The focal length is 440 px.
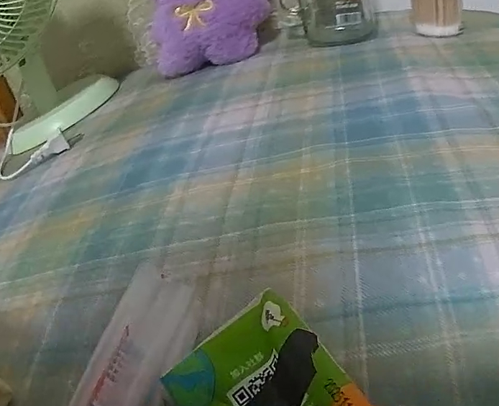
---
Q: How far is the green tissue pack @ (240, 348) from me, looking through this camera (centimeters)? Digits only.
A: 13.7
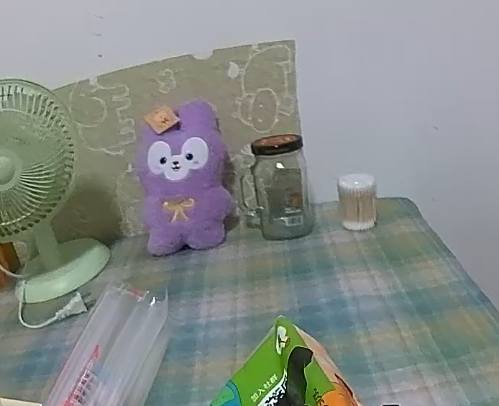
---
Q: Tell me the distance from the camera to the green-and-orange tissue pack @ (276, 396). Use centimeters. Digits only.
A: 14.2
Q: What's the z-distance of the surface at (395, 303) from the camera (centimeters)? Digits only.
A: 44.7
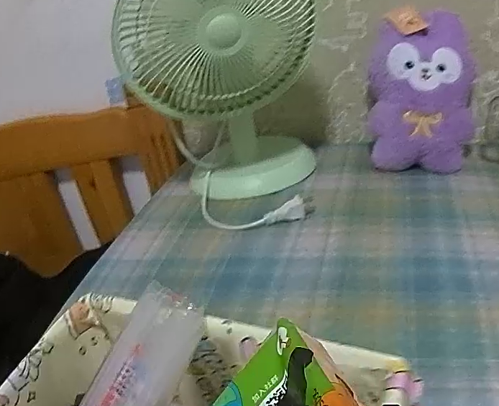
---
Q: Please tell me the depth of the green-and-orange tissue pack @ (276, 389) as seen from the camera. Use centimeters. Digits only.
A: 14.5
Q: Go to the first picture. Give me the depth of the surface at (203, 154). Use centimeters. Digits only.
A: 31.8
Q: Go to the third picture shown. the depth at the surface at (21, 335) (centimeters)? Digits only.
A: 72.7
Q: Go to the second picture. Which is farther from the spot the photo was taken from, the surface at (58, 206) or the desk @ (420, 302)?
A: surface at (58, 206)
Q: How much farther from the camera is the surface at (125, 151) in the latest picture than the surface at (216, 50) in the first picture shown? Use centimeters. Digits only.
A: 25.0
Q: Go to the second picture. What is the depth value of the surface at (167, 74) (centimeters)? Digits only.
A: 68.5
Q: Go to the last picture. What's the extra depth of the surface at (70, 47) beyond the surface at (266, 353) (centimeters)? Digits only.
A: 54.4
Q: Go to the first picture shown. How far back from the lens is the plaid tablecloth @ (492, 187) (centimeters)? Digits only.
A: 20.2
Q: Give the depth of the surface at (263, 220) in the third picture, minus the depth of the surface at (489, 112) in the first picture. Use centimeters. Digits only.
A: 21.3
